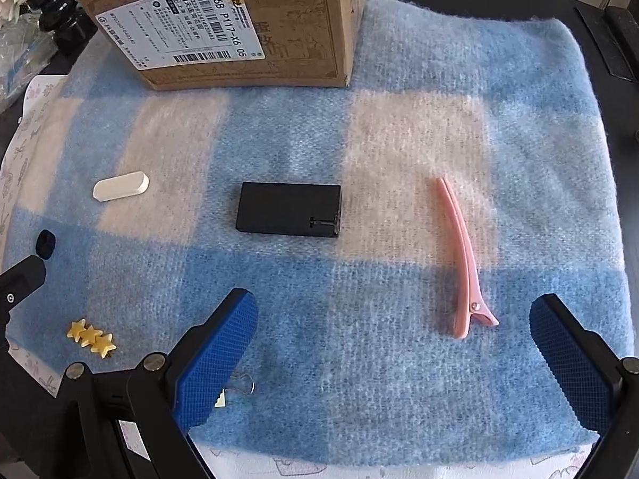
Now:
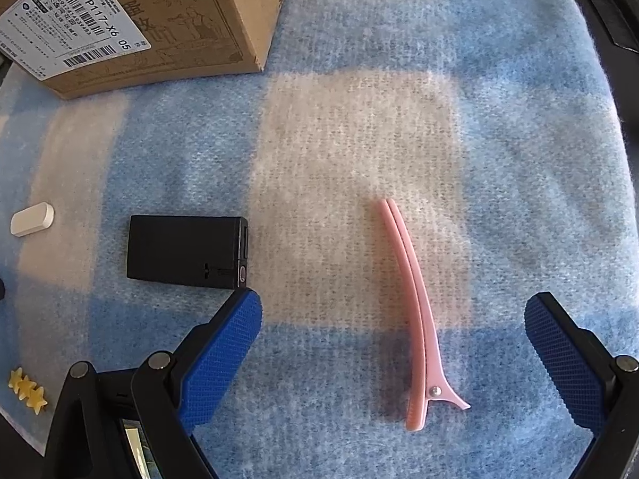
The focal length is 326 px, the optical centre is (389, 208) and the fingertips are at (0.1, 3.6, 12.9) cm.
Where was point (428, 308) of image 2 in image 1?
[470, 250]
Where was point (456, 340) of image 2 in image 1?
[487, 277]
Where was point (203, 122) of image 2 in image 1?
[303, 120]
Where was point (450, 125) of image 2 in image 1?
[482, 133]
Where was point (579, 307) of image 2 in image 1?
[573, 262]
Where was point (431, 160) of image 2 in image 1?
[469, 155]
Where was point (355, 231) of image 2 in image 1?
[420, 199]
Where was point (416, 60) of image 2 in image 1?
[459, 87]
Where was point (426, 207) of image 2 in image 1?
[467, 186]
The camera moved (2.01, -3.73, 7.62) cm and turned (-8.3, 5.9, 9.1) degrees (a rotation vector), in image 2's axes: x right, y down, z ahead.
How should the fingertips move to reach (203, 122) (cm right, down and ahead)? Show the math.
In image 1: (303, 120)
Lens distortion: too large to triangulate
Estimated depth ~ 15.2 cm
Right of the camera ~ -10.2 cm
Down from the camera ~ -4.7 cm
From the fingertips = (right, down, depth) - fingertips = (-10.2, -4.7, 15.2) - (0.1, 3.6, 12.9) = (-10.3, -8.3, 2.3) cm
Between the fingers? no
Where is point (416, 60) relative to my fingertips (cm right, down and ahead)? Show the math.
In image 1: (459, 87)
Lens distortion: too large to triangulate
Estimated depth ~ 17.1 cm
Right of the camera ~ 1.5 cm
Down from the camera ~ -8.4 cm
From the fingertips = (right, down, depth) - fingertips = (1.5, -8.4, 17.1) - (0.1, 3.6, 12.9) = (1.4, -12.0, 4.2) cm
Between the fingers? no
